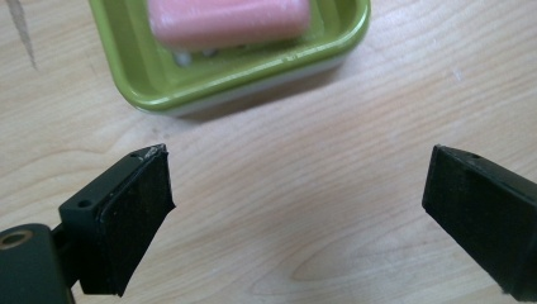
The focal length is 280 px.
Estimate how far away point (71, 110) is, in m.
0.173
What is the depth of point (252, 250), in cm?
17.1
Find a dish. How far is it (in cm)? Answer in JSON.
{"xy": [253, 70], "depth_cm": 13.1}
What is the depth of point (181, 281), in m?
0.175
